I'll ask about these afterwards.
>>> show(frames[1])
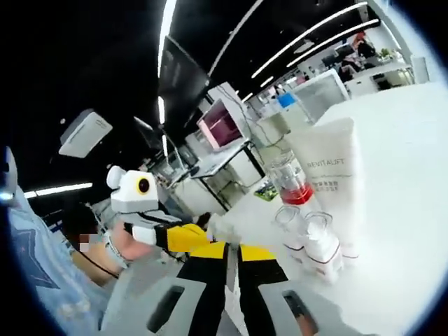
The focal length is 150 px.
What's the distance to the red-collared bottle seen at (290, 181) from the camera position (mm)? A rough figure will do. approx. 144 mm
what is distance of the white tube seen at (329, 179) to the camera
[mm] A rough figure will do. approx. 96 mm
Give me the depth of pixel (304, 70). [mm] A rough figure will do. approx. 3469 mm
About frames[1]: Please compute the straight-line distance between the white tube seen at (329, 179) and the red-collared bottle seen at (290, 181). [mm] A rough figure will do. approx. 50 mm
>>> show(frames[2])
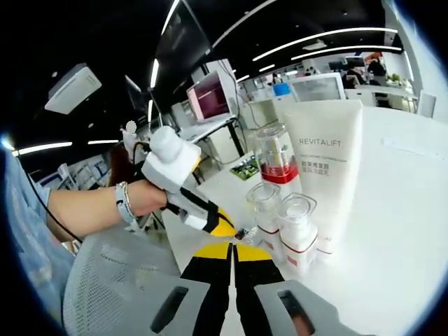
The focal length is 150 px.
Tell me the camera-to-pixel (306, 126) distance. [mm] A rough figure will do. approx. 88 mm
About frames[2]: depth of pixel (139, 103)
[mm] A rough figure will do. approx. 1001 mm
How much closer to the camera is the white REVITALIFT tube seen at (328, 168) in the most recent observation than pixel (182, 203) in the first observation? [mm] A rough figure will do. 1593 mm
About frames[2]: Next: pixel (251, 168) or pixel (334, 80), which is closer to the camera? pixel (251, 168)
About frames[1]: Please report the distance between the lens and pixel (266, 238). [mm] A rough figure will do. approx. 286 mm
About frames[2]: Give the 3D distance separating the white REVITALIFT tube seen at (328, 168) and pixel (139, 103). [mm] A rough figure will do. approx. 1430 mm
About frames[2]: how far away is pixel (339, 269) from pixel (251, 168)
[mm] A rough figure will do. approx. 361 mm
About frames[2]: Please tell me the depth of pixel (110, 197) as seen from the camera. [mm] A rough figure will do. approx. 176 mm
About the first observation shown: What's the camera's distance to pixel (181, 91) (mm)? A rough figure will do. approx. 643 mm
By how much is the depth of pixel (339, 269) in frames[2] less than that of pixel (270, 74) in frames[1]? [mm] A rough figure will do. 3941 mm
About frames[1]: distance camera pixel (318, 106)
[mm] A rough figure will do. approx. 973 mm
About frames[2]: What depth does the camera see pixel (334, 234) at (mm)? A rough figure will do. approx. 108 mm
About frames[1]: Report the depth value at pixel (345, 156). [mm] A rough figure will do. approx. 77 mm
